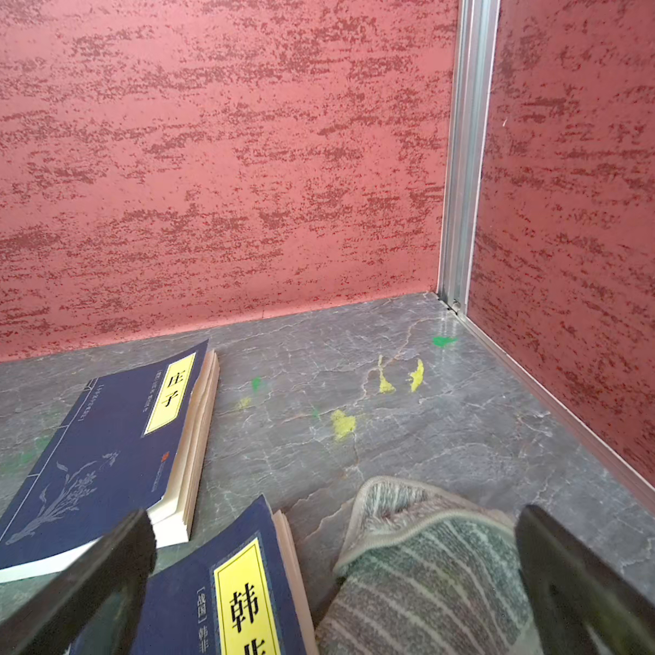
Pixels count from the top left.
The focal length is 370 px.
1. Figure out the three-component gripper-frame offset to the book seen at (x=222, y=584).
57 mm left, 112 mm down, 52 mm forward
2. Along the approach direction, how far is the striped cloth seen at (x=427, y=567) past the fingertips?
69 mm
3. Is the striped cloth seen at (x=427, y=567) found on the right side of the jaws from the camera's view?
yes
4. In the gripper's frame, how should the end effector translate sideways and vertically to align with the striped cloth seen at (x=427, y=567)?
54 mm right, 125 mm down
